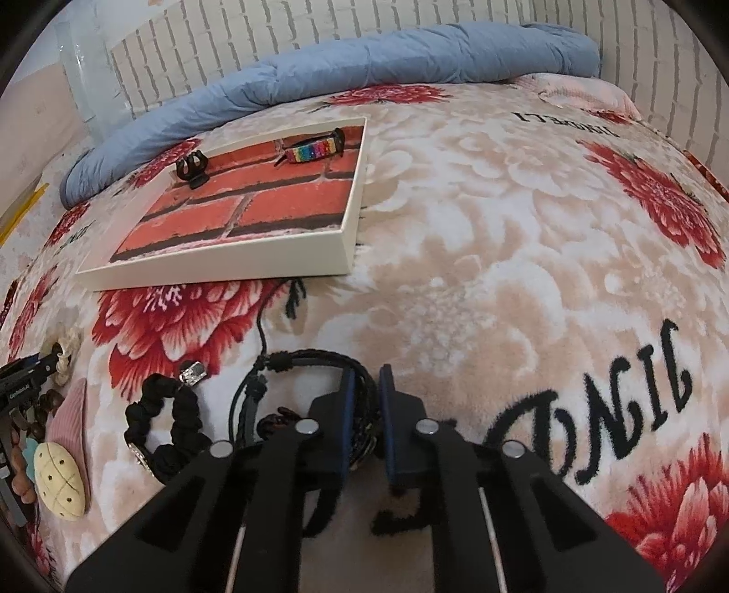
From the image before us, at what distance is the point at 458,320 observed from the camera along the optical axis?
0.14m

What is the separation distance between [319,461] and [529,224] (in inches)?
7.79

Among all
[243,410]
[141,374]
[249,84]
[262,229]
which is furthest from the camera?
[249,84]

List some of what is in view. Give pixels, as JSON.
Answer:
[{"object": "black braided leather bracelet", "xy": [315, 358]}]

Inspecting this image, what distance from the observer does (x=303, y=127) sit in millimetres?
311

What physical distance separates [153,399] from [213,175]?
1.064 feet

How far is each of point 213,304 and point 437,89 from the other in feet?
2.10

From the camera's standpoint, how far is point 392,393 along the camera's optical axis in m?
0.10

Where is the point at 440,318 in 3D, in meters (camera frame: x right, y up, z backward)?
(0.040, -0.010, -0.145)

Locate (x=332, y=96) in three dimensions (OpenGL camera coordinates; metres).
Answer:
(-0.081, 0.507, -0.564)

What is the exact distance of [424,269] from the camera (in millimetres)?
168

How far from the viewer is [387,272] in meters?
0.17

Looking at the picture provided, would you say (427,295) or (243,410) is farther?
(427,295)

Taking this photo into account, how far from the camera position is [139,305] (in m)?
0.19

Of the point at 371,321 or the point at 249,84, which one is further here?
the point at 249,84

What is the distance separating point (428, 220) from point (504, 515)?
18.3cm

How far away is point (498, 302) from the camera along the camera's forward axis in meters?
0.14

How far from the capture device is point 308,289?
177 mm
